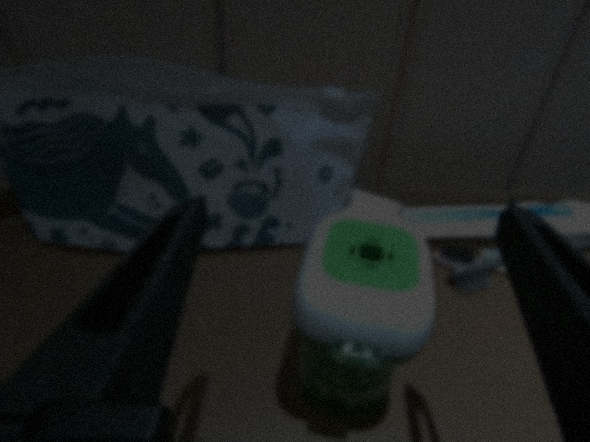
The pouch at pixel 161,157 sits 9.4in from the camera.
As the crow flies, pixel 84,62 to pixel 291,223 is 6.0in.
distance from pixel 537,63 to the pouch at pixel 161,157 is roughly 11.2in
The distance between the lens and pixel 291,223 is 10.7in.
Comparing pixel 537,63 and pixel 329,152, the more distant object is pixel 537,63.
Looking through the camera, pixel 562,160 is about 14.2in away.
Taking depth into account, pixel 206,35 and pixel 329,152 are 4.4in apart.
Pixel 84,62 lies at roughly 9.5in from the camera.
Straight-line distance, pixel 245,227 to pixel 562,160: 11.8in.
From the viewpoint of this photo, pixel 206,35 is 10.7in away.
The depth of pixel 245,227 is 10.5in.
